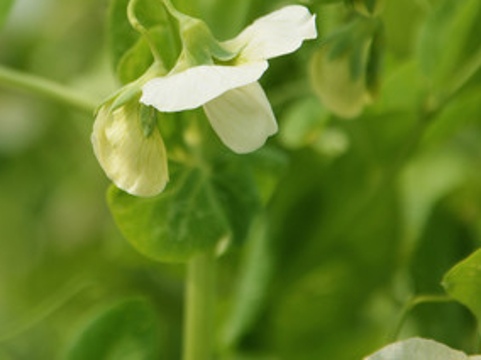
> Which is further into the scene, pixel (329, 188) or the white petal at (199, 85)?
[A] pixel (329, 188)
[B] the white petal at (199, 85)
A
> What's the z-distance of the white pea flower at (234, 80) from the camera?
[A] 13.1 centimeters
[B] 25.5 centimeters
B
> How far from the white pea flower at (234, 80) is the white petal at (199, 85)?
0.6 centimeters
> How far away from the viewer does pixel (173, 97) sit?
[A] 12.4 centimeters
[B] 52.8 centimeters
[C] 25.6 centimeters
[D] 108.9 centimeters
C
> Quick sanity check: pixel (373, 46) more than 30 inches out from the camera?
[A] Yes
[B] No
B
